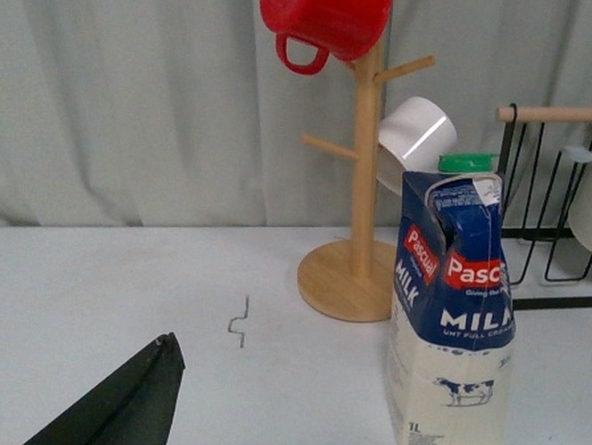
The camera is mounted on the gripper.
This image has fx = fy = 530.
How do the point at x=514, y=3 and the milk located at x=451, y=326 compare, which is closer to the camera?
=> The milk located at x=451, y=326.
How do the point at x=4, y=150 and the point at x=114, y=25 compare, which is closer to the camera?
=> The point at x=114, y=25.
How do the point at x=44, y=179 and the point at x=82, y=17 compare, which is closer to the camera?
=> The point at x=82, y=17.
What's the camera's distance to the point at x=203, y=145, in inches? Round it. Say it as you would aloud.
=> Twenty-two inches.
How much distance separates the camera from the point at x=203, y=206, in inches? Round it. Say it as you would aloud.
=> Twenty-four inches.
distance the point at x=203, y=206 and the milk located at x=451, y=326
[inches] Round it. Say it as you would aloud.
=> Fifteen inches.
